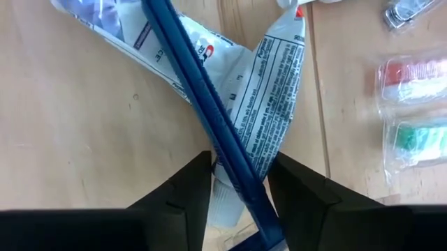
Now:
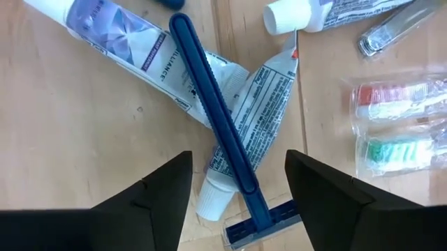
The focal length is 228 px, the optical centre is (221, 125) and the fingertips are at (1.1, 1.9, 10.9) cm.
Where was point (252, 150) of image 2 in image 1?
[265, 137]
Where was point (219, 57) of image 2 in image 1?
[224, 38]
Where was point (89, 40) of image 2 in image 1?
[73, 11]
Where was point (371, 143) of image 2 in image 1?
[402, 129]
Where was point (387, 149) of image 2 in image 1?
[421, 135]
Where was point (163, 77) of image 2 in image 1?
[158, 57]
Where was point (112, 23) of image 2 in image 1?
out of view
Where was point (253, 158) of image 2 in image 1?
[268, 148]
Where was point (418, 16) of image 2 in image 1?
out of view
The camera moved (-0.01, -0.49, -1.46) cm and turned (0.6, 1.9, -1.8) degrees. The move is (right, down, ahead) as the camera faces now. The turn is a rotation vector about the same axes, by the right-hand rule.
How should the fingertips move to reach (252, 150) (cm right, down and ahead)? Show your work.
In image 1: (265, 137)
Lens distortion: small
With the camera's turn undone = (265, 137) rotated by (-0.6, -1.9, 1.8) degrees = (257, 141)
Parallax in y = 141 - 150 = -9 px, too small to triangulate
Depth by eye: about 10.6 cm
Right of the camera = (x - centre x) * depth / focal length = (252 - 221) * 10.6 / 228 = 1.4 cm
Down from the camera = (y - centre y) * depth / focal length = (150 - 125) * 10.6 / 228 = 1.2 cm
From the fingertips = (right, down, depth) - fingertips = (1.4, 1.2, 10.6) - (1.1, 1.9, 10.9) = (0.3, -0.7, -0.3) cm
Between the fingers? yes
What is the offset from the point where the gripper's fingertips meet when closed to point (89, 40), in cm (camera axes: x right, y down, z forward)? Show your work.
In image 1: (73, 11)
Lens distortion: small
With the camera's turn undone = (73, 11) rotated by (-0.6, -1.9, 1.8) degrees = (67, 7)
Parallax in y = 7 - 40 = -33 px
Pixels from centre = 7 - 125 = -118 px
Depth = (focal length * move down - pixels from centre * move ahead) / parallax = (228 * (-0.49) - (-118) * (-1.46)) / (-33) = (-111.72 - 172.28) / (-33) = -284 / (-33) = 8.6 cm
Right of the camera = (x - centre x) * depth / focal length = (89 - 221) * 8.6 / 228 = -5.0 cm
Down from the camera = (y - centre y) * depth / focal length = (40 - 125) * 8.6 / 228 = -3.2 cm
From the fingertips = (right, down, depth) - fingertips = (-5.0, -3.2, 8.6) - (1.1, 1.9, 10.9) = (-6.1, -5.1, -2.3) cm
Between the fingers? no
